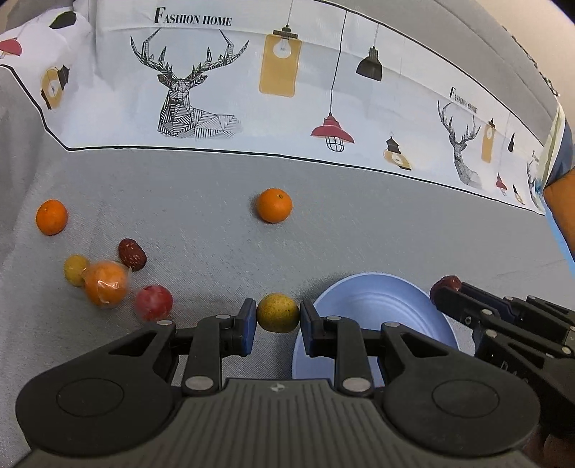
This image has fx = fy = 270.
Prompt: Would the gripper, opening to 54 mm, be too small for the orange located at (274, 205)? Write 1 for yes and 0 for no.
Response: 0

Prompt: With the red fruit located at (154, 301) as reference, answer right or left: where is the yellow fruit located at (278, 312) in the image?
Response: Right.

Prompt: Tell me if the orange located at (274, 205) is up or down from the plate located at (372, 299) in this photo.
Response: Up.

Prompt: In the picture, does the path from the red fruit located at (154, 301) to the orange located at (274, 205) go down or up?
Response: Up.

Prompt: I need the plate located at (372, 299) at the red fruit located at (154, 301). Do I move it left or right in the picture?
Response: Left.

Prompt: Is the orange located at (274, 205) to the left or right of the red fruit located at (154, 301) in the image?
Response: Right.

